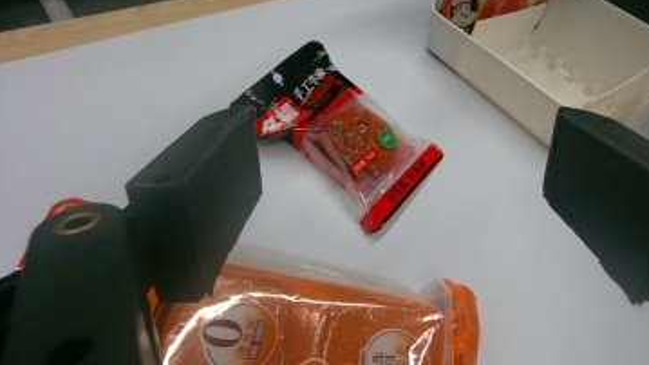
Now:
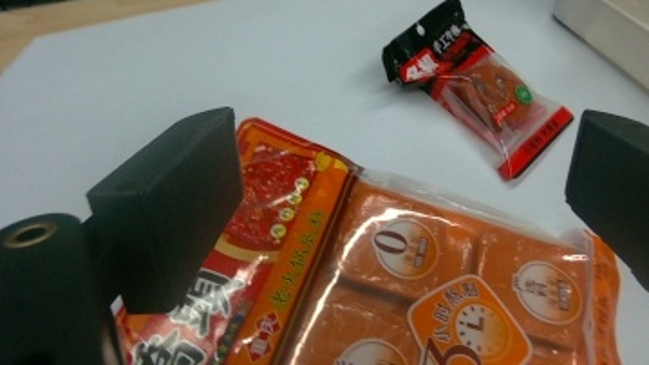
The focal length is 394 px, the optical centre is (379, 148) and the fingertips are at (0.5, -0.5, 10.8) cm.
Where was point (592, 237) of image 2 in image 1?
[452, 288]
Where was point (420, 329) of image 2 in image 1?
out of view
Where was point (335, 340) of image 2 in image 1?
out of view
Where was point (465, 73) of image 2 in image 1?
[322, 122]
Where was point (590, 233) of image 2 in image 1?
[452, 283]
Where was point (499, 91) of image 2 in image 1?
[361, 138]
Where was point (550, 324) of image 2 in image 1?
out of view
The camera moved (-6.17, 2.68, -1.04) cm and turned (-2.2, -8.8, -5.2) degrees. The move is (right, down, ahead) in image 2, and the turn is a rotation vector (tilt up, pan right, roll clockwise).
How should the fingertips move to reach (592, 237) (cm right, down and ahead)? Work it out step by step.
Match in image 1: (452, 288)
Lens distortion: small
Without the rotation = (452, 288) rotated by (2.2, 8.8, 5.2) degrees = (502, 285)
Parallax in x = 502 - 592 = -90 px
Pixels from centre = 502 - 379 = 123 px
Depth = (focal length · move right - pixels from centre · move ahead) / parallax = (394 · (-6.17) - 123 · (-1.04)) / (-90) = (-2430.98 - (-127.92)) / (-90) = -2303.06 / (-90) = 25.6 cm
Right of the camera = (x - centre x) · depth / focal length = (592 - 379) · 25.6 / 394 = 13.8 cm
Down from the camera = (y - centre y) · depth / focal length = (237 - 148) · 25.6 / 394 = 5.8 cm
Offset = (right, down, depth) - fingertips = (13.8, 5.8, 25.6) - (0.5, -0.5, 10.8) = (13.3, 6.3, 14.8) cm
Between the fingers? no
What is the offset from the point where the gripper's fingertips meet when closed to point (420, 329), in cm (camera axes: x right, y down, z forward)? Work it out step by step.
Match in image 1: out of view, so can't triangulate
Estimated depth ≈ 19.0 cm
Right of the camera = (x - centre x) · depth / focal length = (420 - 379) · 19.0 / 394 = 2.0 cm
Down from the camera = (y - centre y) · depth / focal length = (329 - 148) · 19.0 / 394 = 8.7 cm
Offset = (right, down, depth) - fingertips = (2.0, 8.7, 19.0) - (0.5, -0.5, 10.8) = (1.5, 9.2, 8.2) cm
Between the fingers? no
